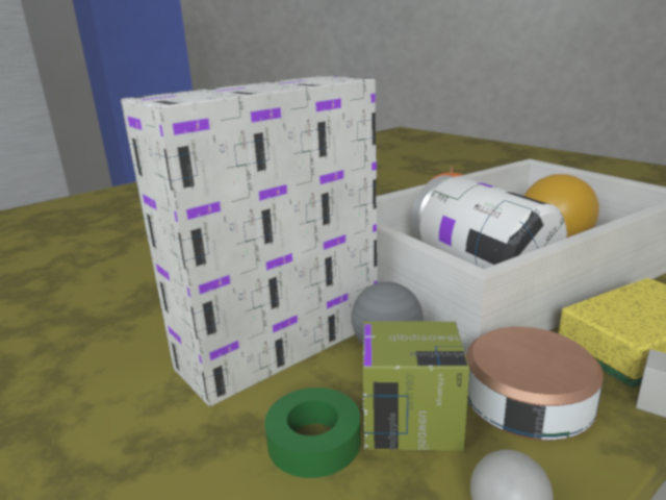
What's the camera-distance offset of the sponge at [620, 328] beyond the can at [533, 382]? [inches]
2.2 inches.
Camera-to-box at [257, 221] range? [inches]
13.7 inches.
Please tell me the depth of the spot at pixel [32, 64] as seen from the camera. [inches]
53.1 inches.
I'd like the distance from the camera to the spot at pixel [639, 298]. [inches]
16.3 inches.
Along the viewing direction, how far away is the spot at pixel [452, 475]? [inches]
11.9 inches.
